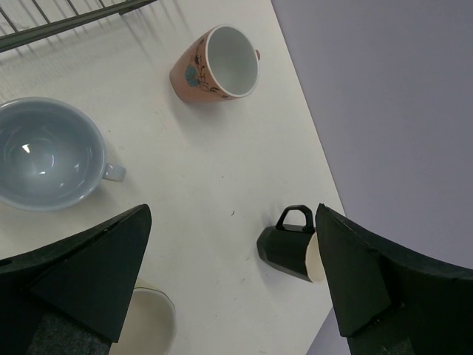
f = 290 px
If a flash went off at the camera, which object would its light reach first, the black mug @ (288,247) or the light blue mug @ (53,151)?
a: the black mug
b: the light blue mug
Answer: b: the light blue mug
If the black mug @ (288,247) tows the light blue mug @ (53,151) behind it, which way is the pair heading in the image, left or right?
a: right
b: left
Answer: a: right
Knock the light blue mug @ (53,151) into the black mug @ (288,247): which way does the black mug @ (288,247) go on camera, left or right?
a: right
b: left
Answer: a: right
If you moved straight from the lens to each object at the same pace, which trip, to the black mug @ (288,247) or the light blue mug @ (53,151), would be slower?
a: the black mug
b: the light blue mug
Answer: a: the black mug
